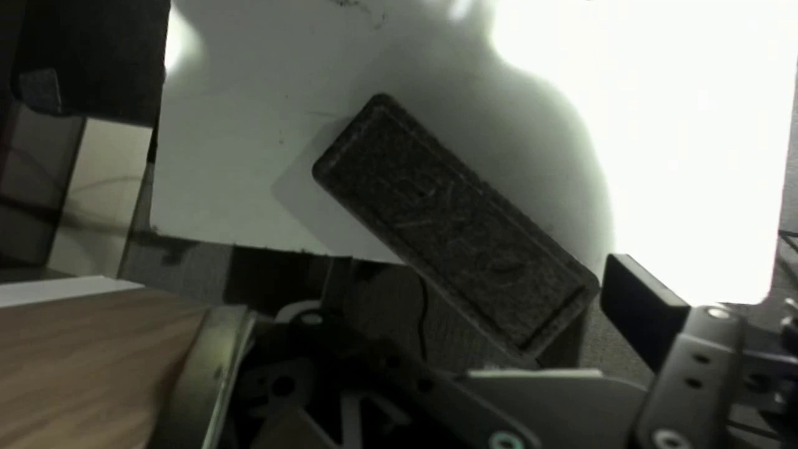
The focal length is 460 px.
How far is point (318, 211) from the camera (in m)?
0.23
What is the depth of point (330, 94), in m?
0.23
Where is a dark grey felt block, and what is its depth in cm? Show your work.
Location: (455, 224)
Endpoints: (342, 132), (565, 327)
Apparent size = sqrt((565 - 342)^2 + (327 - 132)^2) = 296 px
Actual size ≈ 12.0 cm
Distance = focal length * actual size / apparent size = 460 * 12.0 / 296 = 18.6 cm
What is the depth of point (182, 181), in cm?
24.0
